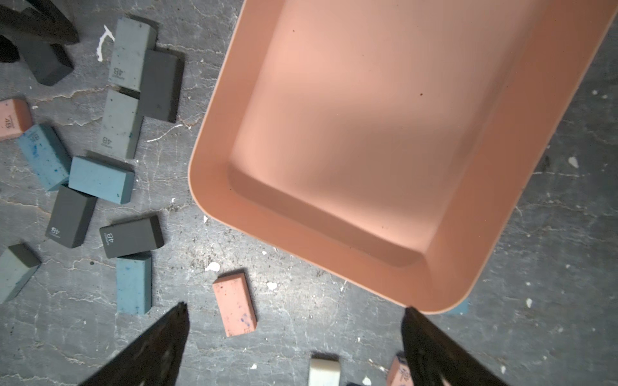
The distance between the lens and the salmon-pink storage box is 0.164 metres.
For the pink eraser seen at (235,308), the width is 0.027 metres.
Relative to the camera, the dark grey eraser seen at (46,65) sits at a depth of 0.161 metres.
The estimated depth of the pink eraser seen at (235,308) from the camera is 0.175 metres.
